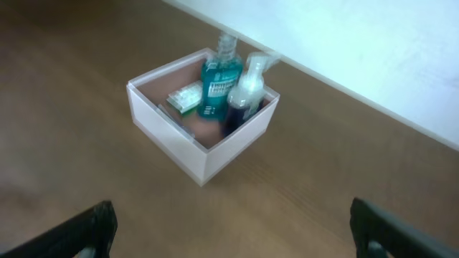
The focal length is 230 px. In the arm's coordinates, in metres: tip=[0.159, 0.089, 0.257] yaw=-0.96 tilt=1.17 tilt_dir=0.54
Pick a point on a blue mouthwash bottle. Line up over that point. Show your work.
Blue mouthwash bottle: pixel (224, 67)
Spot straight below the gripper: below the picture
Error right in the picture ≈ 0.013 m
Error up in the picture ≈ 0.306 m
Picture right, in the arm's axes = (cos(yaw), sin(yaw)) = (cos(-0.96), sin(-0.96)) = (0.574, -0.819)
Picture up, in the arm's axes = (-sin(yaw), cos(yaw)) = (0.819, 0.574)
Move = error right × picture right + error up × picture up = 0.013 × (0.574, -0.819) + 0.306 × (0.819, 0.574) = (0.258, 0.165) m
Goal = tip + move = (0.159, 0.089) + (0.258, 0.165) = (0.417, 0.254) m
Length of the move = √(0.258² + 0.165²) = 0.306 m
Lined up before moving (within 0.02 m)? 0.306 ≥ 0.02, so no
